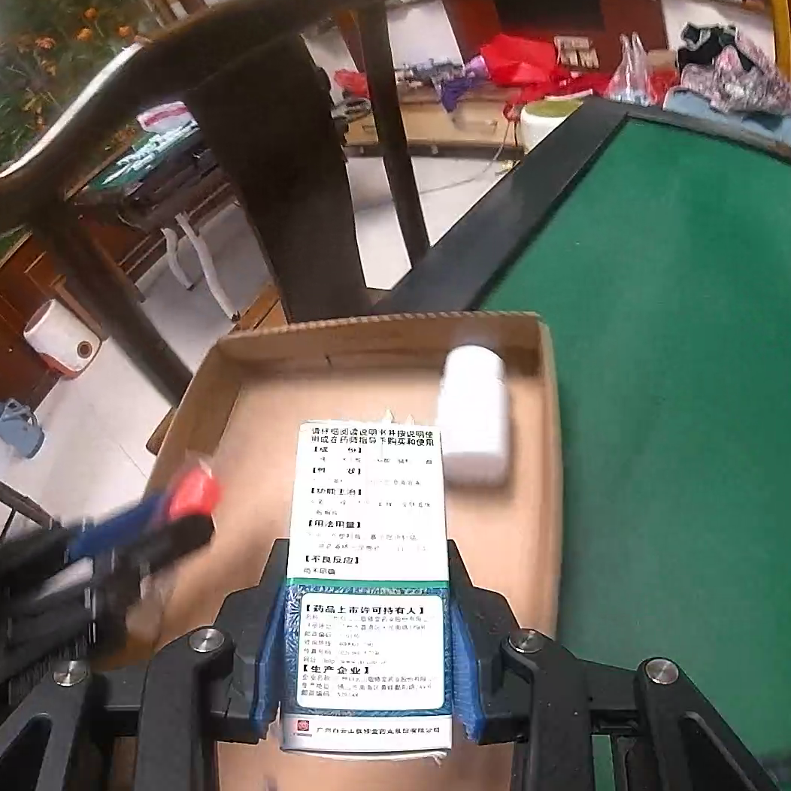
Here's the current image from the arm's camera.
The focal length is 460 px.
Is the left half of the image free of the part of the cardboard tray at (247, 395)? no
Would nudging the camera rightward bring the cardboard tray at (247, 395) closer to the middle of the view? no
